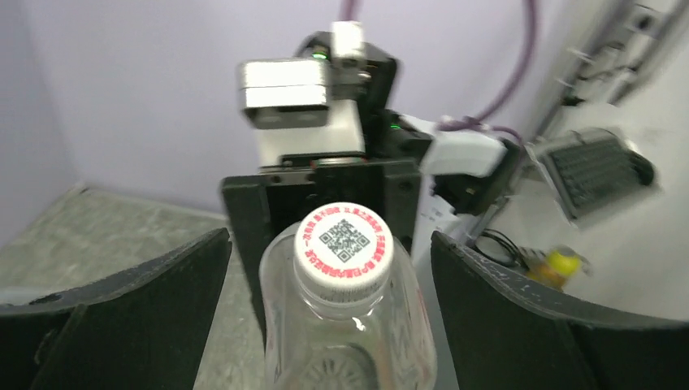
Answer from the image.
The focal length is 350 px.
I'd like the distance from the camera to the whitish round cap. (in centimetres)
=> Approximately 10.0 cm.
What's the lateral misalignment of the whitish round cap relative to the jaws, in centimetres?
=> I'd say 0.6 cm to the right.
